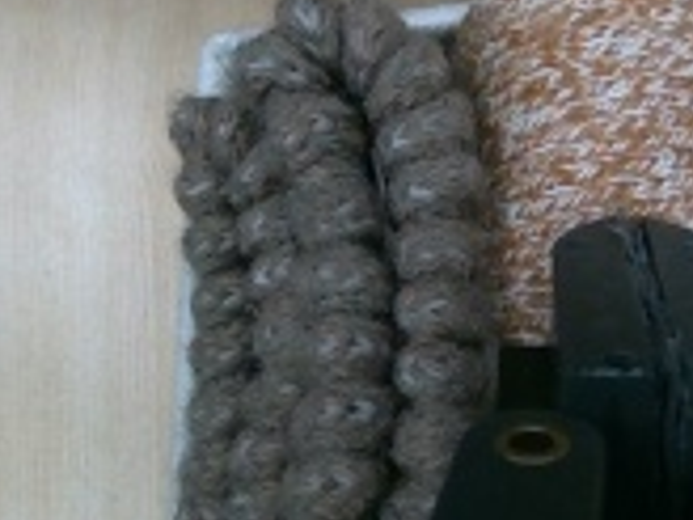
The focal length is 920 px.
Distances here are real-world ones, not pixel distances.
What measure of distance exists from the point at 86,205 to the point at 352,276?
0.143 meters

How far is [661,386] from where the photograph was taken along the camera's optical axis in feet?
0.260

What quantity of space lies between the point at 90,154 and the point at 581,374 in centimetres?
19.3

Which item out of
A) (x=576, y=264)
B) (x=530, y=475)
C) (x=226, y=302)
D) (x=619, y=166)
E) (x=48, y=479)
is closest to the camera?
(x=530, y=475)

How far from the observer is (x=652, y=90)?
0.123m

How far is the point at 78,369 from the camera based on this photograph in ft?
0.804

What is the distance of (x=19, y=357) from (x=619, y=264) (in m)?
0.184

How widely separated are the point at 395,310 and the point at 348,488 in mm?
24

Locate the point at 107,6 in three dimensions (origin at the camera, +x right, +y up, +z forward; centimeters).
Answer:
(-6.0, 6.6, 25.3)

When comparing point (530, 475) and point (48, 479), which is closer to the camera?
point (530, 475)

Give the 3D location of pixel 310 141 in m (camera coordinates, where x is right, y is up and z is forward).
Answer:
(-0.004, 0.017, 0.135)

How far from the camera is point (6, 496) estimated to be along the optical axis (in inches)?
9.64

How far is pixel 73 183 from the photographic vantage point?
0.250 m

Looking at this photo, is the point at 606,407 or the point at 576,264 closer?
the point at 606,407

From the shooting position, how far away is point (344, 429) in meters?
0.113

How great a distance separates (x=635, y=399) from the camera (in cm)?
7.9

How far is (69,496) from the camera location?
24.2cm

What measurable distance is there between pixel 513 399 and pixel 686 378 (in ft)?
0.060

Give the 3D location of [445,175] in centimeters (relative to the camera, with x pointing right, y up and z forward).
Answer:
(1.3, 1.1, 12.2)

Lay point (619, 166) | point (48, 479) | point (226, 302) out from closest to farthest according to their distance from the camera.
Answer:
point (619, 166)
point (226, 302)
point (48, 479)

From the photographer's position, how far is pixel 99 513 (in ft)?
0.787

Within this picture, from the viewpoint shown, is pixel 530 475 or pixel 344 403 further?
pixel 344 403

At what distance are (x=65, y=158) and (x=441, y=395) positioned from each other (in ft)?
0.547
